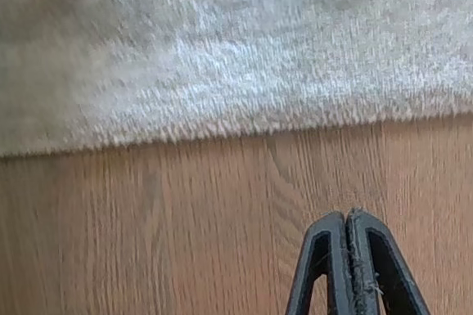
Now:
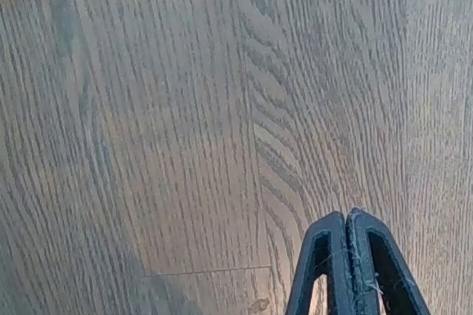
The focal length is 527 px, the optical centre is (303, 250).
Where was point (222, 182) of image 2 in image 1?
[252, 302]
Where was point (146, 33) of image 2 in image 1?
[207, 195]
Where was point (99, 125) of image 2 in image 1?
[164, 259]
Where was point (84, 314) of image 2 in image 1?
out of view
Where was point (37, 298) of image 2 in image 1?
out of view
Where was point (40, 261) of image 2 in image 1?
out of view
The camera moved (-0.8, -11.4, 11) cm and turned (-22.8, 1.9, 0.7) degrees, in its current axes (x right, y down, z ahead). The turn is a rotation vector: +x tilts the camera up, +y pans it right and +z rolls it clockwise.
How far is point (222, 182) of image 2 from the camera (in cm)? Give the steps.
Match in image 1: (252, 302)
Lens distortion: small
Corrected for the turn = (252, 302) rotated by (22.8, -1.9, -0.7) degrees = (231, 88)
Disparity in y = 88 - 182 = -94 px
Pixels from centre = 88 - 250 = -162 px
Depth = (focal length * move down - pixels from centre * move ahead) / disparity = (527 * (-11.4) - (-162) * 11) / (-94) = (-6007.8 - (-1782)) / (-94) = -4225.8 / (-94) = 45.0 cm
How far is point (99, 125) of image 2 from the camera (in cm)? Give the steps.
Match in image 1: (164, 259)
Lens distortion: small
Corrected for the turn = (164, 259) rotated by (22.8, -1.9, -0.7) degrees = (132, 40)
Disparity in y = 40 - 125 = -85 px
Pixels from centre = 40 - 250 = -210 px
Depth = (focal length * move down - pixels from centre * move ahead) / disparity = (527 * (-11.4) - (-210) * 11) / (-85) = (-6007.8 - (-2310)) / (-85) = -3697.8 / (-85) = 43.5 cm
